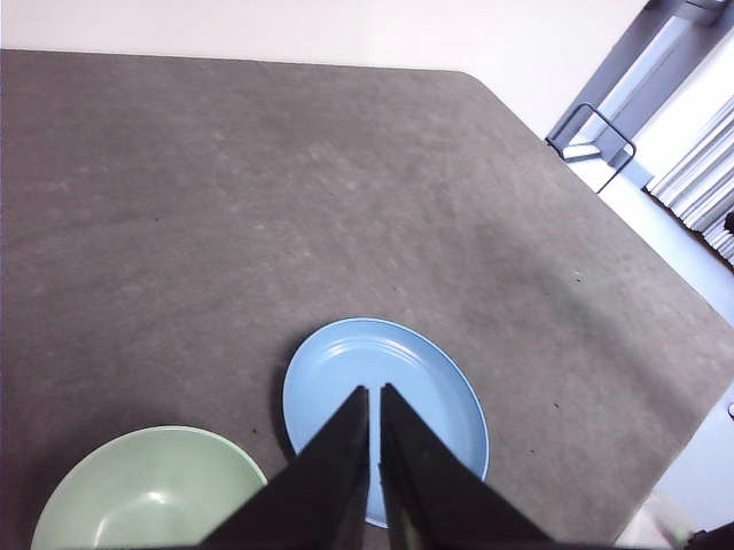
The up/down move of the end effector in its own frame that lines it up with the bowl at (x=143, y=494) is 7.8 in down.
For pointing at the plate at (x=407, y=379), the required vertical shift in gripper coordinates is down.
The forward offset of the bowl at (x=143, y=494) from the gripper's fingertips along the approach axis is 7.2 in.
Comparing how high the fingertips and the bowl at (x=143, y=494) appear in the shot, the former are higher.
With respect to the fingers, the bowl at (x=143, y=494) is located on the left.
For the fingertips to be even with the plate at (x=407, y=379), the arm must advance 13.5 in.
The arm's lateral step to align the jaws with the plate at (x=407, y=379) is 1.2 in to the right.
